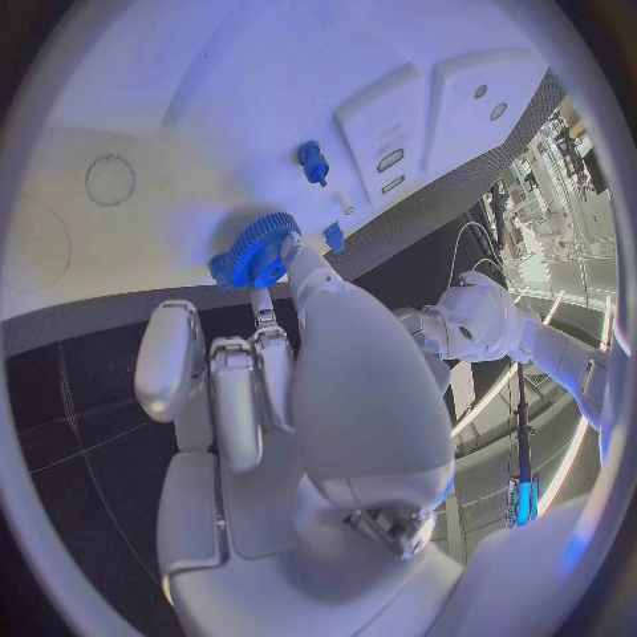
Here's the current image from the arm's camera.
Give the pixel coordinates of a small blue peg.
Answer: 313,162
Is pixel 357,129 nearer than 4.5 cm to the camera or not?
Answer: Nope
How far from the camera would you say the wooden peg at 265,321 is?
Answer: Not found
